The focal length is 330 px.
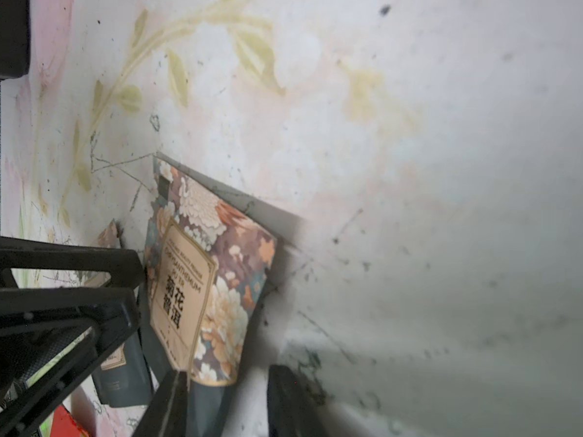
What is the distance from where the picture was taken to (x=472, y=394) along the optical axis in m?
0.07

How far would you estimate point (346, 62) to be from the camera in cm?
8.2

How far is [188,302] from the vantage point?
0.12 meters

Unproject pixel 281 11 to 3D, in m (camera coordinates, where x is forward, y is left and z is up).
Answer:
(0.092, 0.003, 0.055)

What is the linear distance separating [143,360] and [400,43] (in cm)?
15.8

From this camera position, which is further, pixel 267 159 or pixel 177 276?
pixel 177 276

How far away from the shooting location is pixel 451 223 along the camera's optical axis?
0.07m

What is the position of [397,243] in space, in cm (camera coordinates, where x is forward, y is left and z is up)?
(7.9, -2.2, -0.5)

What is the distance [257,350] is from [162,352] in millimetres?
54

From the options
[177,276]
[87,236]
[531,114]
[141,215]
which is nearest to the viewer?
[531,114]

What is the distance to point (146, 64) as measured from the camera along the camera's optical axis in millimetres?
137

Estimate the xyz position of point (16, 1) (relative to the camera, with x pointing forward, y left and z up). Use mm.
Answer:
(243, 249, 185)

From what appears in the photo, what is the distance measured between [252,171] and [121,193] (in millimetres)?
97

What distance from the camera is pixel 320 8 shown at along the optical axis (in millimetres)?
85

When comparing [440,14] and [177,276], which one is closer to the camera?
[440,14]

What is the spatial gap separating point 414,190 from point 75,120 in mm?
217

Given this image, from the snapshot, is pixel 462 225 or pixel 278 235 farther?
pixel 278 235

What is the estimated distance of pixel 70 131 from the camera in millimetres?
204

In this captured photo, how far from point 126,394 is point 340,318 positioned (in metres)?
0.14

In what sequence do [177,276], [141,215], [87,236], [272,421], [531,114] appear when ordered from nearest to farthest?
[531,114] → [272,421] → [177,276] → [141,215] → [87,236]

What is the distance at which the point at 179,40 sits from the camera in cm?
12.1

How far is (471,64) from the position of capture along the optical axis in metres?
0.07

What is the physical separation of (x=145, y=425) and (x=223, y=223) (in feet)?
0.18
